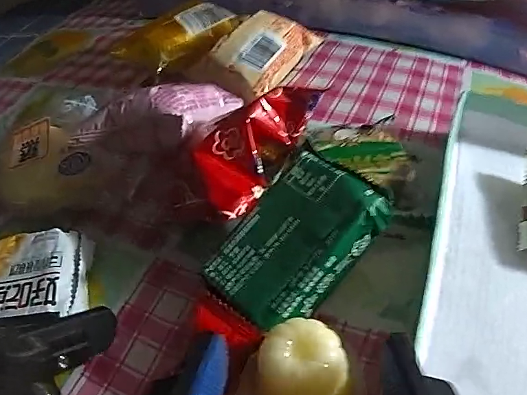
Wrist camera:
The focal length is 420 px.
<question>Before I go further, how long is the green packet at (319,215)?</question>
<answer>0.071 metres</answer>
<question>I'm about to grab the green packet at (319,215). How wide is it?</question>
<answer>0.044 metres</answer>
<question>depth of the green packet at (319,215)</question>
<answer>0.163 metres</answer>
